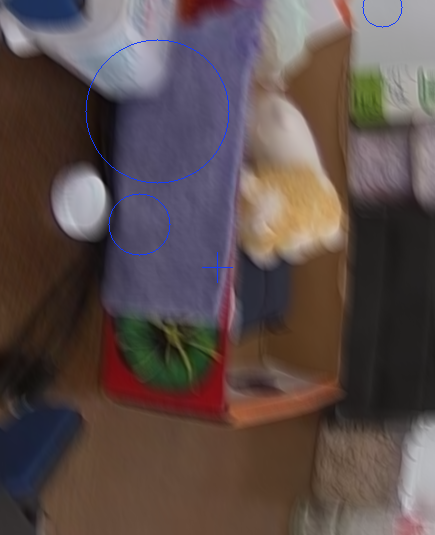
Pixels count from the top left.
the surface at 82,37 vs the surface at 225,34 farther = The surface at 225,34
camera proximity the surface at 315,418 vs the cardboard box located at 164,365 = The cardboard box located at 164,365
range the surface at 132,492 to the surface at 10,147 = 21 centimeters
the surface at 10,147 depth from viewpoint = 23 centimeters
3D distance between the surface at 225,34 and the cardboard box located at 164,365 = 16 centimeters
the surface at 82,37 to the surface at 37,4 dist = 11 centimeters
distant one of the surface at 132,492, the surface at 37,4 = The surface at 132,492
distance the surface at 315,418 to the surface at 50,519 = 45 centimeters
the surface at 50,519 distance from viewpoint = 26 centimeters
